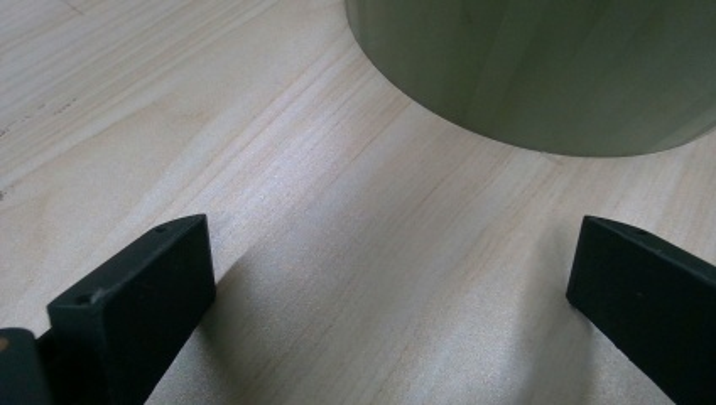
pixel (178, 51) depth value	0.138 meters.
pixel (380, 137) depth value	0.120 meters.
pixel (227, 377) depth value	0.088 meters.
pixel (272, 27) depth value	0.144 meters.
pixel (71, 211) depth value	0.108 meters.
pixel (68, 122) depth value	0.123 meters.
